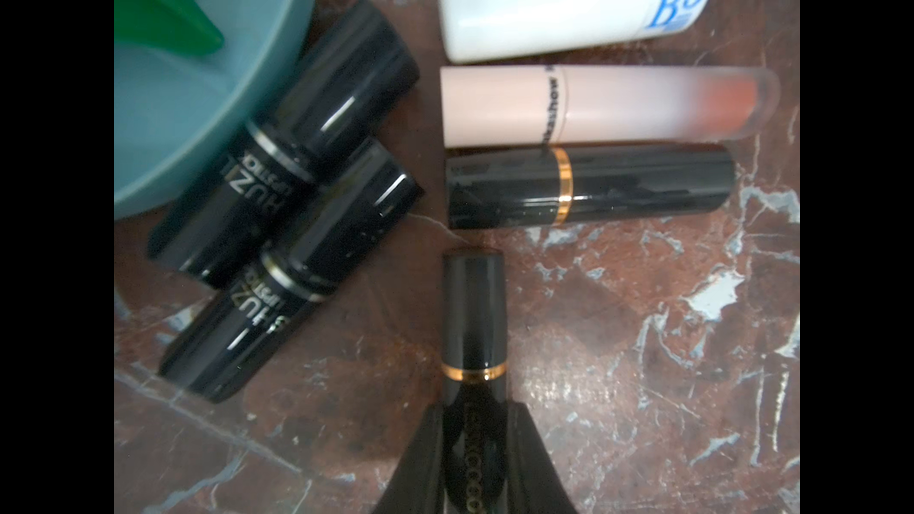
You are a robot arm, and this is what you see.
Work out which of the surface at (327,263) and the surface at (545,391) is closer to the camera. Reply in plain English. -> The surface at (327,263) is nearer.
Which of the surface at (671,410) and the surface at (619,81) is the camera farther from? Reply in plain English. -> It's the surface at (671,410).
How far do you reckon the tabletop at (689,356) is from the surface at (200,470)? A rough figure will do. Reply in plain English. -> Looks like 171 millimeters.
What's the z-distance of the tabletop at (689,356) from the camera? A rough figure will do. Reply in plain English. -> Depth: 101 millimeters.
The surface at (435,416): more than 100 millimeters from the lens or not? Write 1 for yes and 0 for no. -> 0
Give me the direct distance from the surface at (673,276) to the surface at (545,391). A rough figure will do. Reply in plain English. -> ~59 millimeters
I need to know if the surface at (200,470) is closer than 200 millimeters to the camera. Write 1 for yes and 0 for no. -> 1
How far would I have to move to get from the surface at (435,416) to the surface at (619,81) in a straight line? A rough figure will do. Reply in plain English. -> Approximately 100 millimeters.
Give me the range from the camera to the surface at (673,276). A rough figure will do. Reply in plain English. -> Looks like 96 millimeters.
